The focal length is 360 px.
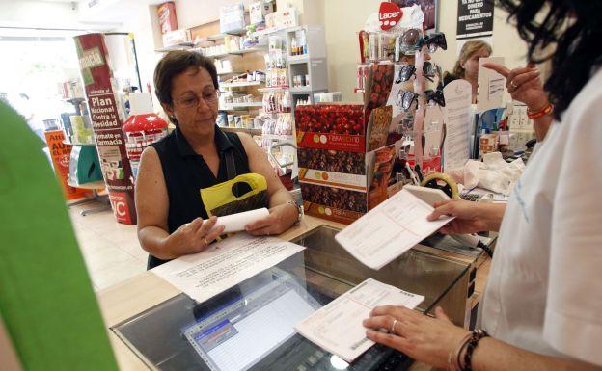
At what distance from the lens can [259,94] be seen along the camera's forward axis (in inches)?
251

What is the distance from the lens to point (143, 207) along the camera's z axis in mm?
1585

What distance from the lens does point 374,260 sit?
1.03m

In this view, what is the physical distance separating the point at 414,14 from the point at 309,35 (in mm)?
2618

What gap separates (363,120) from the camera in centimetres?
132

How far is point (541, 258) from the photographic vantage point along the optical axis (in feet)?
1.79

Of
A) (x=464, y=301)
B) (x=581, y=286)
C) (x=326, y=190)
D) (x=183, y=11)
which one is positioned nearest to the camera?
(x=581, y=286)

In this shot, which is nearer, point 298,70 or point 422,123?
point 422,123

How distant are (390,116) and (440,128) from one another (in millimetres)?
681

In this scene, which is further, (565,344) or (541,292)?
(541,292)

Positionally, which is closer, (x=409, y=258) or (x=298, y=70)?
(x=409, y=258)

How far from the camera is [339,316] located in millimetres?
861

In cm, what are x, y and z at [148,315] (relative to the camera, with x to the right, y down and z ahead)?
(-40, 34, 95)

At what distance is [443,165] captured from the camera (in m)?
2.04

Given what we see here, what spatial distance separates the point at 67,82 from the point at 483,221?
624 centimetres

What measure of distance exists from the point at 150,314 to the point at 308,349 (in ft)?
1.43

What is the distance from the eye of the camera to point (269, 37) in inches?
200

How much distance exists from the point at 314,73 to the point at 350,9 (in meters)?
0.98

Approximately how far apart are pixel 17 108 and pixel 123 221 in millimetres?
5174

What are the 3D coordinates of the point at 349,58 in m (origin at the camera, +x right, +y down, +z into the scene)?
(0.67, -1.74, 4.98)

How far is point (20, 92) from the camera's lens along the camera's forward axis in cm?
784

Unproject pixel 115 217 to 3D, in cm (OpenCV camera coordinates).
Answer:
(-264, 45, 518)

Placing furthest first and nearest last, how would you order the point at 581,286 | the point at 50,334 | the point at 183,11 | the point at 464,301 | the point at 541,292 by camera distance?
1. the point at 183,11
2. the point at 464,301
3. the point at 541,292
4. the point at 581,286
5. the point at 50,334
